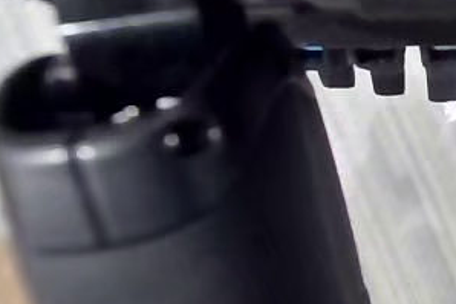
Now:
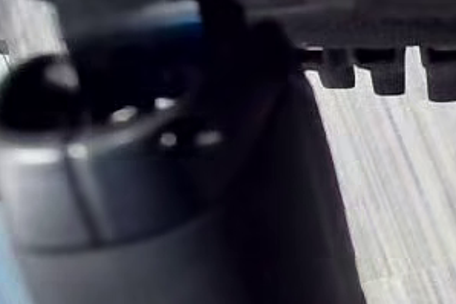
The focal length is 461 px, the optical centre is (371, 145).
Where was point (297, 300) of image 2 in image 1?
on the gripper
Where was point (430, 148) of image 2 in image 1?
hidden
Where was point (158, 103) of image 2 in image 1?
on the gripper
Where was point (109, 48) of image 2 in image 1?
on the gripper
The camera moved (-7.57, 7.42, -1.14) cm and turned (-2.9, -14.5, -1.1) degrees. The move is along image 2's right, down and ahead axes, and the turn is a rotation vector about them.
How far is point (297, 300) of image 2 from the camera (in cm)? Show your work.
In image 1: it moves with the camera, so can't triangulate
Estimated depth: about 6.3 cm
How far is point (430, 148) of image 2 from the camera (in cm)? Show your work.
In image 1: hidden, so can't triangulate
Estimated depth: about 88.5 cm
